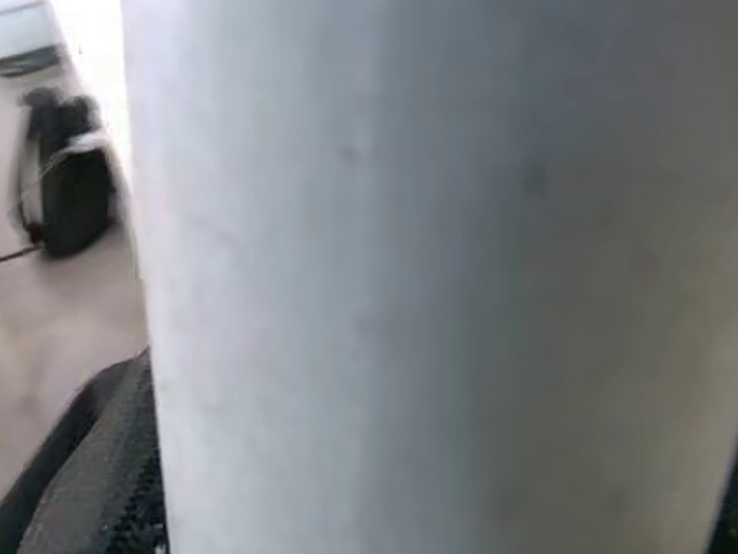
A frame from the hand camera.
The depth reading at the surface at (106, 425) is 7 centimeters.
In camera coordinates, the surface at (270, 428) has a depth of 6 centimeters.
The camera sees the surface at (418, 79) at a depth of 5 centimeters.
